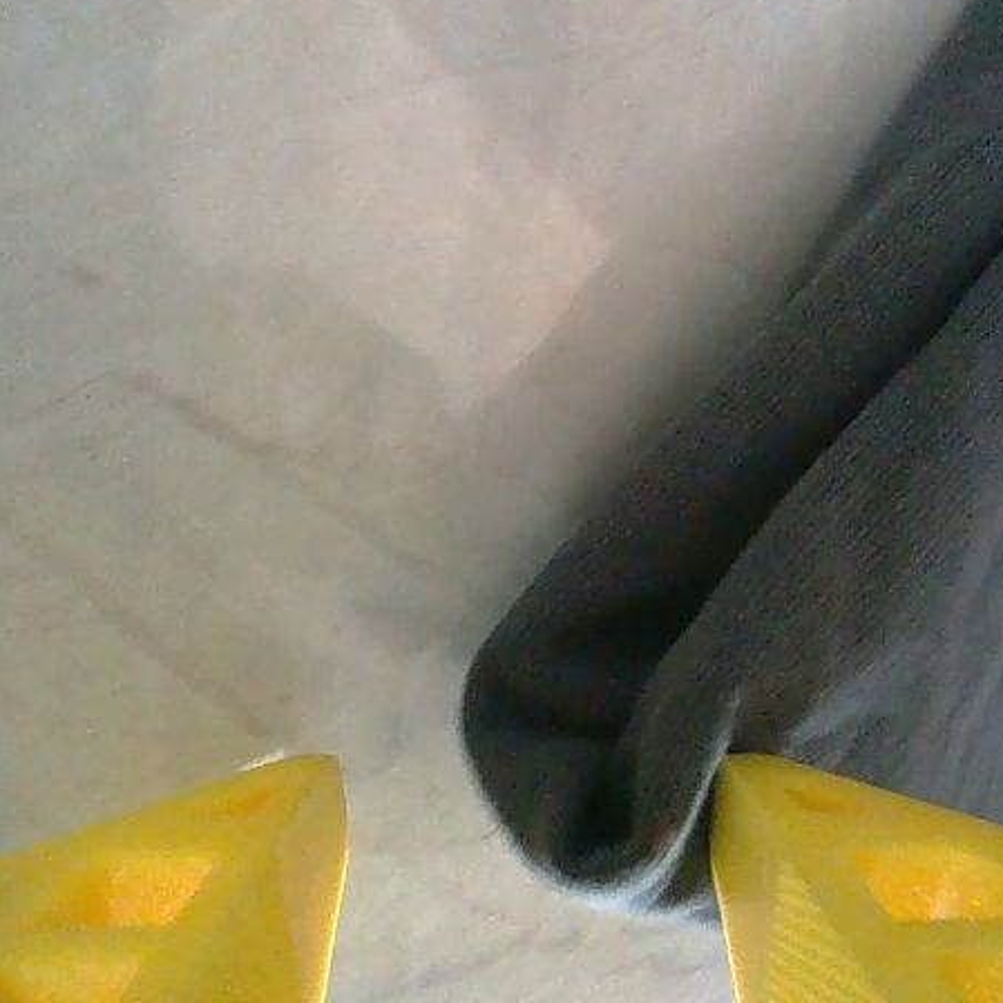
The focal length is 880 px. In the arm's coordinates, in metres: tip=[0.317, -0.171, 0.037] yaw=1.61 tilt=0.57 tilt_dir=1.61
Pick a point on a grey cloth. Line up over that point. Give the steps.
Grey cloth: at (928, 557)
Going straight down, the gripper lands at: (528, 801)
Gap right in the picture ~ 0.050 m
Gap up in the picture ~ 0.018 m
Picture right, in the arm's axes = (cos(yaw), sin(yaw)) = (cos(1.61), sin(1.61)) = (-0.039, 0.999)
Picture up, in the arm's axes = (-sin(yaw), cos(yaw)) = (-0.999, -0.039)
Move = gap right * picture right + gap up * picture up = 0.050 * (-0.039, 0.999) + 0.018 * (-0.999, -0.039) = (-0.020, 0.049) m
New position = tip + move = (0.317, -0.171) + (-0.020, 0.049) = (0.297, -0.122) m
Length of the move = sqrt((-0.020)**2 + 0.049**2) = 0.053 m
Lined up already (within 0.02 m)? 0.053 >= 0.02, so no
